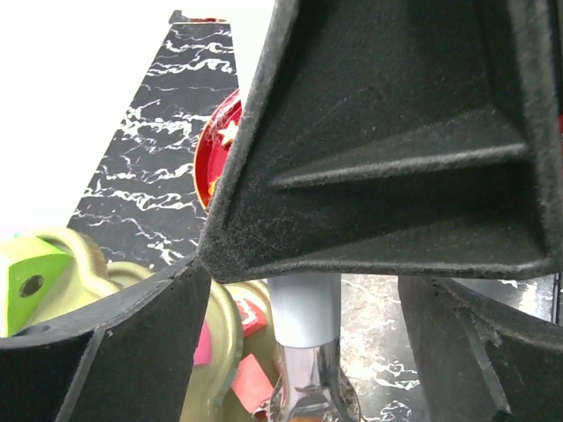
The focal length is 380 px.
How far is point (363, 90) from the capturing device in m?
0.069

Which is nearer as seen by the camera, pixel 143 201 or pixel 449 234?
pixel 449 234

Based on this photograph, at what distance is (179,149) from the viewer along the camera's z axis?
0.642 metres

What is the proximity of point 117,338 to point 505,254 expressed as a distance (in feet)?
0.257

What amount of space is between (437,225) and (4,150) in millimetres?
672

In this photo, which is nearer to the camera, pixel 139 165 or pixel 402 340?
pixel 402 340

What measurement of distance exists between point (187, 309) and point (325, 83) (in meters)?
0.088

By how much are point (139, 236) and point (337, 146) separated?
1.868ft

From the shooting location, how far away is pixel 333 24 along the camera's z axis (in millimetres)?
64

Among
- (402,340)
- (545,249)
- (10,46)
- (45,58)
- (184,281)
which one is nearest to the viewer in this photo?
(545,249)

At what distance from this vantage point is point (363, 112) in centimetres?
7.1

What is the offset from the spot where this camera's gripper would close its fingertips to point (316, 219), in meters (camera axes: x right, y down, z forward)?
(-0.001, -0.017, -0.068)

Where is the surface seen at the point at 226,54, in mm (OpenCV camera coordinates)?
(-99, -286, 702)

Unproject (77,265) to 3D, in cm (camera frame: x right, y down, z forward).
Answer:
(-14.2, 3.8, 27.5)

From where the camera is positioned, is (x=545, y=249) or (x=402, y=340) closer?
(x=545, y=249)

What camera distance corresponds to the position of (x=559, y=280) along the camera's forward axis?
389mm

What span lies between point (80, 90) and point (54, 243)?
1.506ft

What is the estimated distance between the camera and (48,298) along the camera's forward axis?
0.931 feet

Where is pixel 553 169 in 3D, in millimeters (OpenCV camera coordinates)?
(43, -7, 56)

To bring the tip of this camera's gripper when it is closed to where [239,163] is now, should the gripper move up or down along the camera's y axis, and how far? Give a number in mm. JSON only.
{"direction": "up", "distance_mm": 29}

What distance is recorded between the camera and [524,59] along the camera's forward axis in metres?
0.050

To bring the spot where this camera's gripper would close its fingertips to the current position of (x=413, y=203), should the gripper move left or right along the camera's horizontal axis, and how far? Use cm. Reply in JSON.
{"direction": "right", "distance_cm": 1.8}

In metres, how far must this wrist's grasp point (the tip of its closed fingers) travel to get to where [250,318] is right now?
0.320

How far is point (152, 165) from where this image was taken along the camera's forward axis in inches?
25.44

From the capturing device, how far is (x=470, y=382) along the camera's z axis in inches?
3.22

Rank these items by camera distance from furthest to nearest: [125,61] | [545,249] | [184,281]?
[125,61] → [184,281] → [545,249]

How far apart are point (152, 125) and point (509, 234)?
2.271ft
